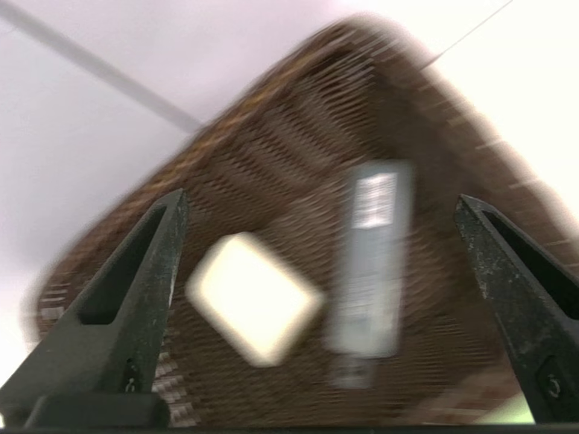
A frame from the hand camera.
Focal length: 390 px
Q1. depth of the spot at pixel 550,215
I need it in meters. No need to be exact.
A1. About 0.16 m

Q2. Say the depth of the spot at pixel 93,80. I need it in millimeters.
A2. About 261 mm

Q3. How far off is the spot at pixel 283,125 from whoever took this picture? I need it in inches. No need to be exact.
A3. About 10 in

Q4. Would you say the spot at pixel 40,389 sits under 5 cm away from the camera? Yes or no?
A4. No

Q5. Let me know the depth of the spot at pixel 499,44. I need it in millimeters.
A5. About 285 mm

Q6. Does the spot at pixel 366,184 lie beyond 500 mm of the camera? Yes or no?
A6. No

